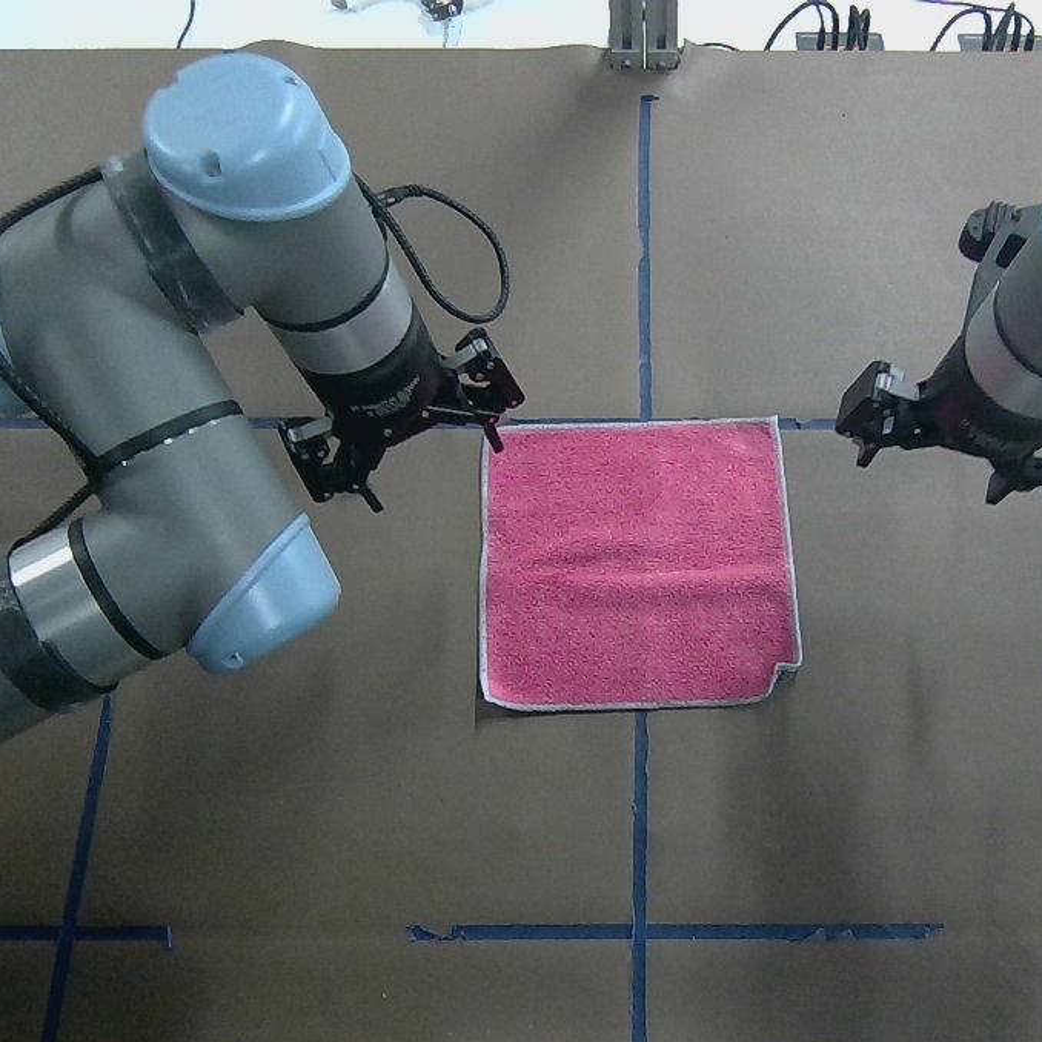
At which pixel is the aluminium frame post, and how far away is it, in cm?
(641, 34), 98.9 cm
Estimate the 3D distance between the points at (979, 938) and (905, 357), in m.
0.47
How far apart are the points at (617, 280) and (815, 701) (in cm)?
40.6
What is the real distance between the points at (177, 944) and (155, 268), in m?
0.50
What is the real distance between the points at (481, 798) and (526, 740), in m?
0.05
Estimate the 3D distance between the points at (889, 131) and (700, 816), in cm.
65.8
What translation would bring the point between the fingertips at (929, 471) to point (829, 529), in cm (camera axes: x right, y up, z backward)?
-5.0, -3.8, -12.4
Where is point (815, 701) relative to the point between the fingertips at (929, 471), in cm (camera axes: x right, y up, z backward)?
-6.8, -16.9, -7.9
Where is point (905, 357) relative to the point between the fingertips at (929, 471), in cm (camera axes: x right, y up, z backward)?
2.5, 11.2, -18.6
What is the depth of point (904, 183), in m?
0.99
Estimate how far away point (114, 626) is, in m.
0.48
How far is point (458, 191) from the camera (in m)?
0.98
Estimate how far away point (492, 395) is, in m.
0.71
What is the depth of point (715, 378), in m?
0.92
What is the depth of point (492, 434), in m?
0.73
